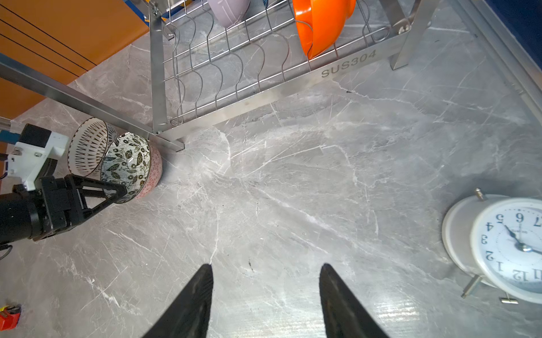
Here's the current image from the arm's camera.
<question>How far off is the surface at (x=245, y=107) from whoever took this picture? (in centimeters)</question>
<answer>27.8 cm</answer>
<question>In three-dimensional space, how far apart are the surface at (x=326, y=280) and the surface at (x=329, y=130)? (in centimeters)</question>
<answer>23.3 cm</answer>
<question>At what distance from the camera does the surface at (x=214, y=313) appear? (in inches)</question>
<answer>11.3 in</answer>
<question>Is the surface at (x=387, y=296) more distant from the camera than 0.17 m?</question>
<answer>Yes</answer>
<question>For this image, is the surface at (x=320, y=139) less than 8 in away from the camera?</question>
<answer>No</answer>
